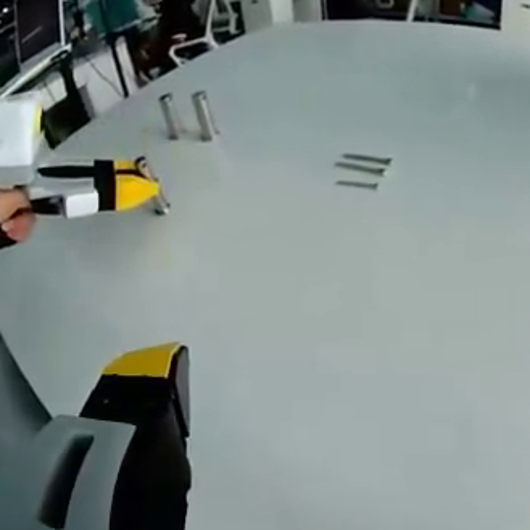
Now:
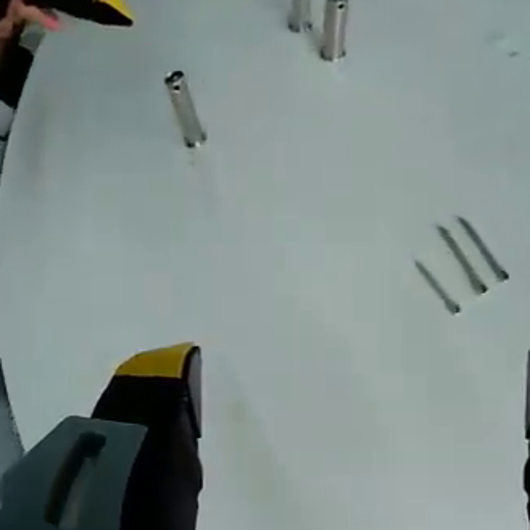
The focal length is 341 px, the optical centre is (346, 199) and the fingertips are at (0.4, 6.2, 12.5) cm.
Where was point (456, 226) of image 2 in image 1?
[348, 158]
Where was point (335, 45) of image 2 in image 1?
[210, 128]
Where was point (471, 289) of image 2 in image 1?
[375, 174]
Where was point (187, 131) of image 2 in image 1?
[156, 203]
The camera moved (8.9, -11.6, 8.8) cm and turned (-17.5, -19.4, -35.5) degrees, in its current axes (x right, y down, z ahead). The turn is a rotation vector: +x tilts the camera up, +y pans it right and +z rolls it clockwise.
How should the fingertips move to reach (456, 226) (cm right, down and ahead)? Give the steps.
Same point in image 1: (348, 158)
Lens distortion: small
Corrected for the turn = (348, 158) rotated by (17.5, 19.4, 35.5) degrees = (530, 93)
Shift in y = 93 − 226 = -133 px
Pixels from centre = 93 − 199 = -106 px
Depth = (focal length × move down − pixels from centre × move ahead) / shift = (341 × (-11.6) − (-106) × 8.8) / (-133) = (-3955.6 − (-932.8)) / (-133) = -3022.8 / (-133) = 22.7 cm
Right of the camera ≈ 7.6 cm
Down from the camera ≈ 1.8 cm
Offset = (right, down, depth) − fingertips = (7.6, 1.8, 22.7) − (0.4, 6.2, 12.5) = (7.2, -4.4, 10.2) cm
Between the fingers? no
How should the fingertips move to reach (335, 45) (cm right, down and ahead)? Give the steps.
Same point in image 1: (210, 128)
Lens distortion: too large to triangulate
Depth by eye ≈ 29.4 cm
Right of the camera ≈ -1.0 cm
Down from the camera ≈ -14.3 cm
Offset = (right, down, depth) − fingertips = (-1.0, -14.3, 29.4) − (0.4, 6.2, 12.5) = (-1.4, -20.5, 16.9) cm
Between the fingers? no
